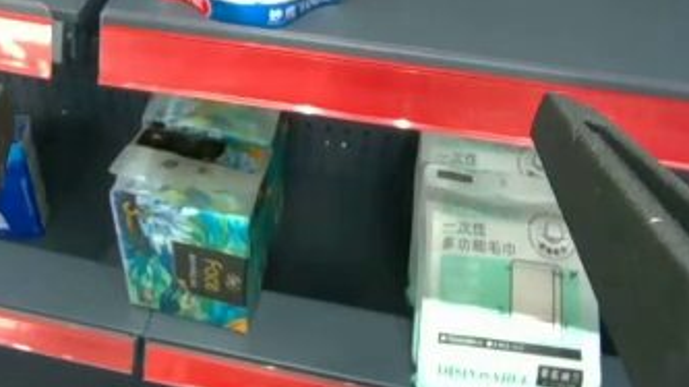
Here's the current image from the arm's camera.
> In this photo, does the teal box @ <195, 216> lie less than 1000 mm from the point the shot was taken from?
Yes
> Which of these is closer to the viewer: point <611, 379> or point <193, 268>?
point <193, 268>
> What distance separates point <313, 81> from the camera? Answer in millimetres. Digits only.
423
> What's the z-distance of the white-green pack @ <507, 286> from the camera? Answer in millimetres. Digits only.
714
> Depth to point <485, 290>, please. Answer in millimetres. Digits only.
710
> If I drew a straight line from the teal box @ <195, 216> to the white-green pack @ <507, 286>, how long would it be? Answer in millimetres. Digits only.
321
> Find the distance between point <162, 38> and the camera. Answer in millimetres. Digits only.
414
